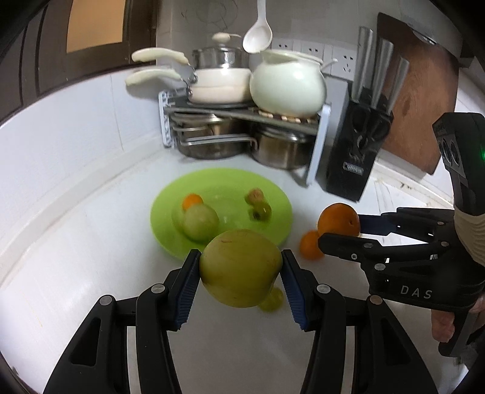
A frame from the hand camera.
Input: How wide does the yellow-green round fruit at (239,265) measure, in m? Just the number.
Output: 0.044
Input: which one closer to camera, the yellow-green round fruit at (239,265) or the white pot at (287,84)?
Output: yellow-green round fruit
